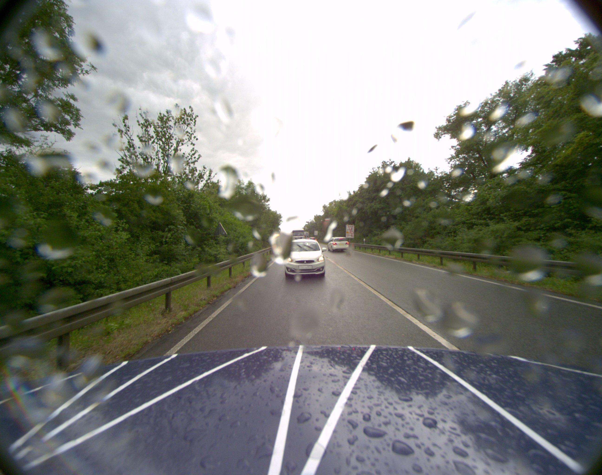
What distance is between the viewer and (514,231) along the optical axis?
869 cm

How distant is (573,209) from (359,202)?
21.4 m

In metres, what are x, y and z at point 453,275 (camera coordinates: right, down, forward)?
(6.06, 1.43, 8.44)

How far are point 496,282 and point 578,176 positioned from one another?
6042 mm

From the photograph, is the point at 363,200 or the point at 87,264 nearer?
the point at 87,264

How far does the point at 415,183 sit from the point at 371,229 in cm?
883

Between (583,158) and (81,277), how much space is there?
1779 centimetres

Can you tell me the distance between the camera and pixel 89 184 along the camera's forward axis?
743 cm

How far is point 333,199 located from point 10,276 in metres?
73.4

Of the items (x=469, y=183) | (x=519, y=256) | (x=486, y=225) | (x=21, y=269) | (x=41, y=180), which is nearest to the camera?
(x=21, y=269)

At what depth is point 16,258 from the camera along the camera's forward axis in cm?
372

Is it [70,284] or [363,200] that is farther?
[363,200]

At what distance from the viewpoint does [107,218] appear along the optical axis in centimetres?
652

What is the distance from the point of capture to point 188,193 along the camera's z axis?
1095 cm

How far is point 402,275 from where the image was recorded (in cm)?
875

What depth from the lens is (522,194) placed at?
372 inches

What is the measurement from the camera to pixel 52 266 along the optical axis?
3.88 meters

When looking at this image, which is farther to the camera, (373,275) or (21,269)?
(373,275)

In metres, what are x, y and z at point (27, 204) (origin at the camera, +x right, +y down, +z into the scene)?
(-6.95, -0.90, 5.34)

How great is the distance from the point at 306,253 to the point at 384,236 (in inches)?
709

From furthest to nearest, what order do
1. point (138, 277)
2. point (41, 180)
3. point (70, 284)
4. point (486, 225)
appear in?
point (486, 225)
point (41, 180)
point (138, 277)
point (70, 284)

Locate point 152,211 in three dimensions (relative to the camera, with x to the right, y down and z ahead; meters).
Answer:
(-6.38, -1.19, 8.99)

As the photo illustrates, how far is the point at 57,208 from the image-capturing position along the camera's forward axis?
573cm
